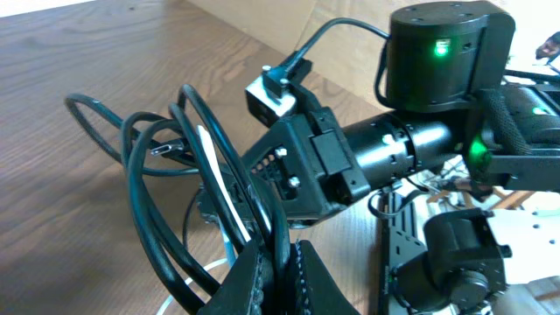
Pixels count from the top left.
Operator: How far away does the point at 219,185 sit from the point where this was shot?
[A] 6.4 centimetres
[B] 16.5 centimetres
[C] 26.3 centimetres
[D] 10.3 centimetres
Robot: D
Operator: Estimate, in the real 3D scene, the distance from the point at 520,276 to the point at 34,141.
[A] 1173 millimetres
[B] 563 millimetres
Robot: B
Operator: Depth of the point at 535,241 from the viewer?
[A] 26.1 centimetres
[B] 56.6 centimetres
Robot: A
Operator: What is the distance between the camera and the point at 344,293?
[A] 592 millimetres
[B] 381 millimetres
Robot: B
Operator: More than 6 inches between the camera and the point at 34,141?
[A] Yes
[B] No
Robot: A
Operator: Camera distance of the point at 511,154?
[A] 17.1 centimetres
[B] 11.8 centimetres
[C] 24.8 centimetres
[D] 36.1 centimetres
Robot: A
